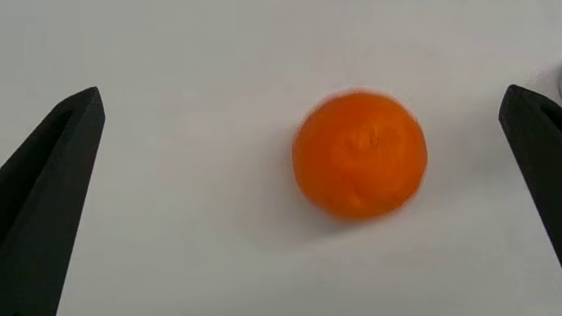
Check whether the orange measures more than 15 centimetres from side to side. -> no
